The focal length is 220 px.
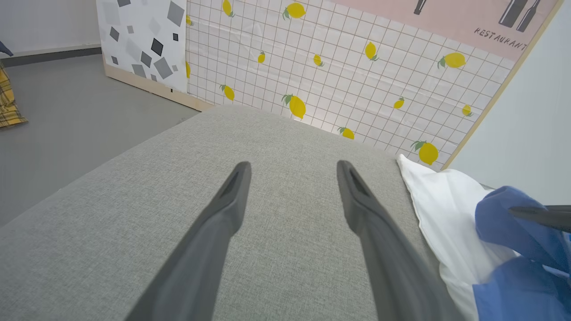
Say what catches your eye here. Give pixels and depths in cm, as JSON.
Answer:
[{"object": "lemon-printed grid panel", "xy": [334, 67], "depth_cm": 85.3}]

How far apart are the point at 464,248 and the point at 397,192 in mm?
101

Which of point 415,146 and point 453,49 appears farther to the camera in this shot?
point 415,146

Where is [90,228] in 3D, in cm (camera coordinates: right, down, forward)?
(-18.1, 7.1, 19.4)

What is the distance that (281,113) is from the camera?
1.021 meters

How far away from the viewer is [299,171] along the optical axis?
31.5cm

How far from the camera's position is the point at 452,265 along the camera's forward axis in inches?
9.15

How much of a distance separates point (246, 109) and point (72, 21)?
64.13 inches

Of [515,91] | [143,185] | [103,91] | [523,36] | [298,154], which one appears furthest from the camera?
[103,91]

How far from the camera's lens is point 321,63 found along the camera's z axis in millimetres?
859

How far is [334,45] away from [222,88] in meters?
0.541

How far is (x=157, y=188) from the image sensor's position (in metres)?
0.246

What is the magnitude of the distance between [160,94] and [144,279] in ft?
4.021

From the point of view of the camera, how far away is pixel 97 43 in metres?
1.442

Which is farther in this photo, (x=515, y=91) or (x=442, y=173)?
(x=515, y=91)

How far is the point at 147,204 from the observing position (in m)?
0.226

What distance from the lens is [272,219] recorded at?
0.783 ft

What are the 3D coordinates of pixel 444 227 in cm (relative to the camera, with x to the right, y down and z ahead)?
(20.6, 9.8, 27.6)
